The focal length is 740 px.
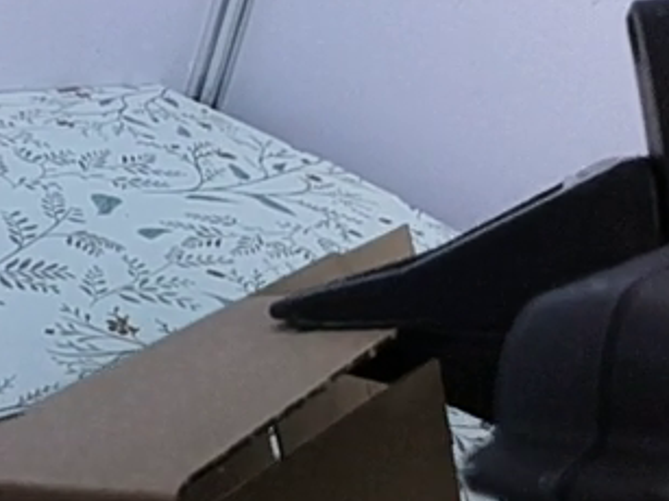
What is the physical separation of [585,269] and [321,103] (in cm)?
63.9

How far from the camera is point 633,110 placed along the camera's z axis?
58.7 centimetres

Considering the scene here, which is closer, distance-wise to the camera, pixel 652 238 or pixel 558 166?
pixel 652 238

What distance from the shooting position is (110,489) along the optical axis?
7.3 centimetres

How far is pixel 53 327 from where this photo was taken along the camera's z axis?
0.946ft

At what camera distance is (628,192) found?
3.93 inches

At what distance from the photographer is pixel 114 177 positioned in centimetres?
46.0

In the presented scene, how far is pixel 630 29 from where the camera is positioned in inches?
4.08

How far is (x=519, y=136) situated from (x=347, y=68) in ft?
0.588

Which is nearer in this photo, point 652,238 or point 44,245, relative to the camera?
point 652,238

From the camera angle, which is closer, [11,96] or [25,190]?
[25,190]

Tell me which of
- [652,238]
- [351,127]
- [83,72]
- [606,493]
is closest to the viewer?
[606,493]

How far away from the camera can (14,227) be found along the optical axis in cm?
35.4

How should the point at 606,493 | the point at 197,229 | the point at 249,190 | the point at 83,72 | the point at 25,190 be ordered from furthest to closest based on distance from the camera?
the point at 83,72 > the point at 249,190 > the point at 197,229 > the point at 25,190 > the point at 606,493

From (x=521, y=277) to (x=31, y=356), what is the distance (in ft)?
0.704

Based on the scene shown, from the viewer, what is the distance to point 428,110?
675 millimetres

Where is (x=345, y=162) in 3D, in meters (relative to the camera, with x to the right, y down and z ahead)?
(0.011, -0.086, 0.723)

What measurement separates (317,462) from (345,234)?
16.64 inches

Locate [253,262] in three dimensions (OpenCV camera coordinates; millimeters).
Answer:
(-45, 7, 416)

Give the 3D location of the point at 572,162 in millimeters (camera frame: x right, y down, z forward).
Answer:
(205, -78, 620)

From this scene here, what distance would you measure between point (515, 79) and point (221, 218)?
31.7cm

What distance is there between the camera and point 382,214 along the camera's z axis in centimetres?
58.3

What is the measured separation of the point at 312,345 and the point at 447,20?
0.587 metres
